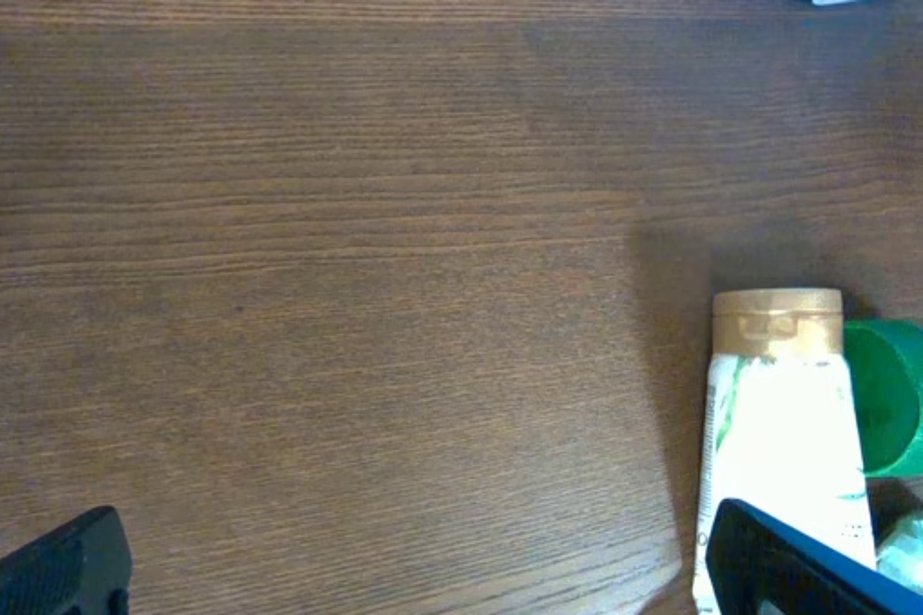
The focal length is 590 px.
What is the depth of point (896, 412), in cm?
23.0
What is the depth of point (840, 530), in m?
0.230
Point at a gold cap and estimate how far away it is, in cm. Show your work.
Location: (777, 323)
Endpoints: (777, 289), (777, 356)
Size in the image = 356 - 289 = 67 px
Actual size ≈ 2.8 cm
Distance = focal length · actual size / size in the image = 590 · 2.8 / 67 = 24.7 cm
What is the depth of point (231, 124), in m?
0.243
